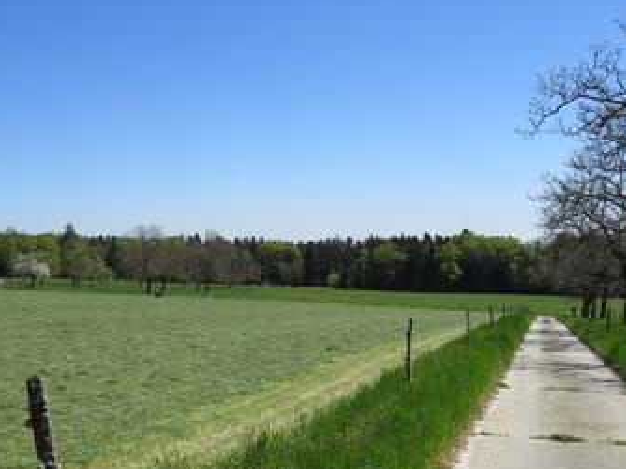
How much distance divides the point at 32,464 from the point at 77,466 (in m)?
0.71

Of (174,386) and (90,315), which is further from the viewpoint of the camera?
(90,315)

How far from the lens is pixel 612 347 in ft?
95.1

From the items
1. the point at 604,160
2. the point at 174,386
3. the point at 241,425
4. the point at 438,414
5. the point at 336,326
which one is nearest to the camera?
the point at 438,414

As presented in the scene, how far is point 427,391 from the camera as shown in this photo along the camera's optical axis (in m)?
13.4

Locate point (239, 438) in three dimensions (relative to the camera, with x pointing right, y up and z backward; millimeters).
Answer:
(-1135, -3156, -12820)

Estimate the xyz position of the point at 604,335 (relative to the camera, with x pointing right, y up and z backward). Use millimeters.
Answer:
(12777, -4466, -36195)

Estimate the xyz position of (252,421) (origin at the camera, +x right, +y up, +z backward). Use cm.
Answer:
(-109, -339, -1500)

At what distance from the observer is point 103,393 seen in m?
19.2

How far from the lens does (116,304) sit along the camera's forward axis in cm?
7790

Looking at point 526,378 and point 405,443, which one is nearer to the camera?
point 405,443

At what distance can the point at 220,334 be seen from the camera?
4167 centimetres

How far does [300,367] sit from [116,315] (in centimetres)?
3422

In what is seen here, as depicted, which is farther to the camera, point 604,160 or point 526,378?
point 604,160

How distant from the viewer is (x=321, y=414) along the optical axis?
39.8 feet

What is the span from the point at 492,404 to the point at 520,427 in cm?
283

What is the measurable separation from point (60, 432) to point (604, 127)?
75.1ft

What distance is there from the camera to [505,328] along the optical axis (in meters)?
37.4

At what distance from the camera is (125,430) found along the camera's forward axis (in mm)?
14105

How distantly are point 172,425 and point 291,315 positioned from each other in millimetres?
52384

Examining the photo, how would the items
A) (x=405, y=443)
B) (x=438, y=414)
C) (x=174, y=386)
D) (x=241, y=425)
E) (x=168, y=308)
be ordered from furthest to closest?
(x=168, y=308) > (x=174, y=386) > (x=241, y=425) > (x=438, y=414) > (x=405, y=443)

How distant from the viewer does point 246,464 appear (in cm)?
805

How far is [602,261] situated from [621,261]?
17.0 feet
